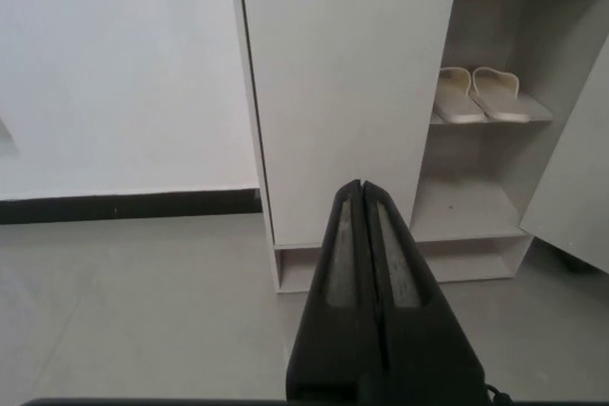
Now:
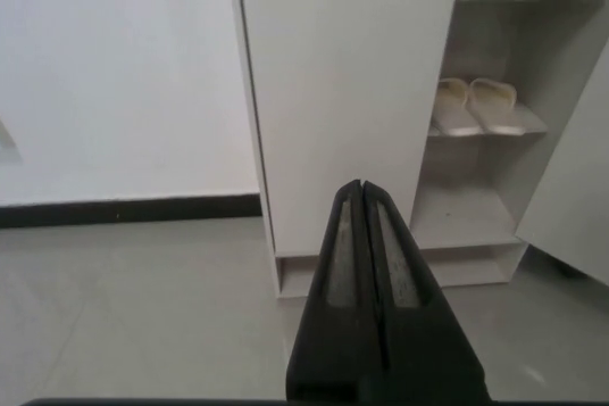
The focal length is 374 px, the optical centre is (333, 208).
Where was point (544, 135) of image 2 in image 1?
[549, 124]
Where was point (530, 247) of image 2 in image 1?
[535, 239]
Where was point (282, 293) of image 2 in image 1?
[281, 289]
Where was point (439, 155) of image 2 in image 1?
[441, 144]
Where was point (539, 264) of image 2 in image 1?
[544, 258]
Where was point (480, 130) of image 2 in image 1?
[483, 117]
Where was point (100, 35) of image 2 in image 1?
[97, 25]
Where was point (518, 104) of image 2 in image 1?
[521, 93]
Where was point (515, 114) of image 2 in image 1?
[519, 102]
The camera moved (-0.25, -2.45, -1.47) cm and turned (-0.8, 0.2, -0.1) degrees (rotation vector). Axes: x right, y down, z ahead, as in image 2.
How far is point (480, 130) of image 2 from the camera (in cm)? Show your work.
Match in image 1: (483, 117)
Lens distortion: small
Without the rotation = (483, 117) rotated by (0.8, -0.2, 0.1) degrees = (482, 112)
Parallax in y = 112 − 130 = -18 px
Pixels from centre = 112 − 208 = -96 px
Depth = (focal length × move down − pixels from centre × move ahead) / parallax = (374 × (-2.45) − (-96) × (-1.47)) / (-18) = (-916.3 − 141.12) / (-18) = -1057.42 / (-18) = 58.7 cm
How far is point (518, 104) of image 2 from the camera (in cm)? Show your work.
Match in image 1: (521, 93)
Lens distortion: small
Without the rotation = (521, 93) rotated by (0.8, -0.2, 0.1) degrees = (520, 88)
Parallax in y = 88 − 104 = -16 px
Pixels from centre = 88 − 208 = -120 px
Depth = (focal length × move down − pixels from centre × move ahead) / parallax = (374 × (-2.45) − (-120) × (-1.47)) / (-16) = (-916.3 − 176.4) / (-16) = -1092.7 / (-16) = 68.3 cm
